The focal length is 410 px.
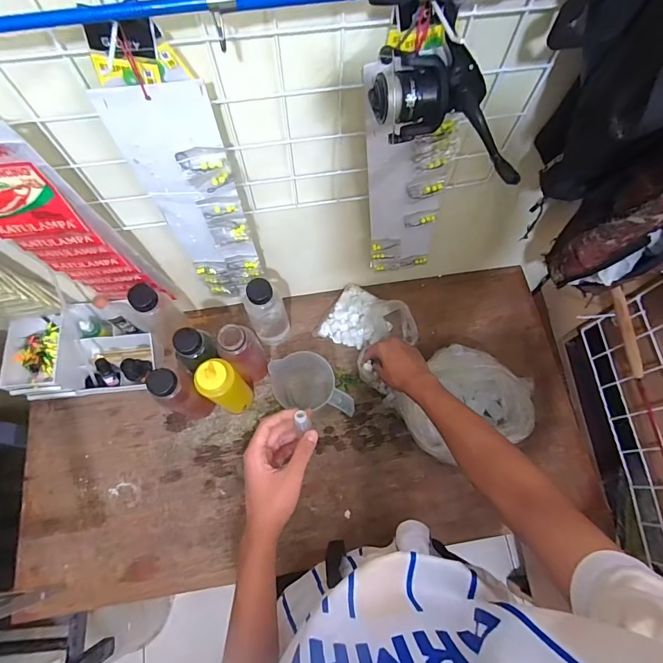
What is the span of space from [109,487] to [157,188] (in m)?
0.532

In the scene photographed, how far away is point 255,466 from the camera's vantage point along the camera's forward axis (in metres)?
0.475

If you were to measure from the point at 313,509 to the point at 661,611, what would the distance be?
519mm

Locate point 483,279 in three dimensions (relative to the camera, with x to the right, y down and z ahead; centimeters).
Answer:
(31.2, -10.8, 84.1)

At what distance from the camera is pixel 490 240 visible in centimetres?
74.9

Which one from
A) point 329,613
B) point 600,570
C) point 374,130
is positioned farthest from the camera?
point 374,130

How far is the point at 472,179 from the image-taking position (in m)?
0.564

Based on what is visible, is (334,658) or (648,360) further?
(648,360)

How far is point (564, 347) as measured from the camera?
876 mm

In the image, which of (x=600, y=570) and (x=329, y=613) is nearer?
(x=600, y=570)

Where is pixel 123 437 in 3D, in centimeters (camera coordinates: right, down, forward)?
(-37.5, 19.1, 73.8)

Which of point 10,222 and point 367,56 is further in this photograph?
point 10,222

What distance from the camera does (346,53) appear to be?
0.379 meters

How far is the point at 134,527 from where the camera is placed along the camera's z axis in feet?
2.258

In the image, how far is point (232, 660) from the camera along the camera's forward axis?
0.401 metres

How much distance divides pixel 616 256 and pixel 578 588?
384 mm

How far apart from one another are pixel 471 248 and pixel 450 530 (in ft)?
1.649

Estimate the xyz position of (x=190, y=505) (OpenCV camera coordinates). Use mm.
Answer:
(-243, 299, 702)

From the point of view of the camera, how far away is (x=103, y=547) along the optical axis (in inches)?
26.66

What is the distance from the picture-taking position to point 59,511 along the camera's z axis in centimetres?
68.7

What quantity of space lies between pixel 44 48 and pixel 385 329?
1.926 feet

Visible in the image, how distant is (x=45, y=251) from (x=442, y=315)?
0.658 m

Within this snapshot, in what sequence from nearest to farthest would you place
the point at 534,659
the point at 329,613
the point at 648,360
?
the point at 534,659, the point at 329,613, the point at 648,360
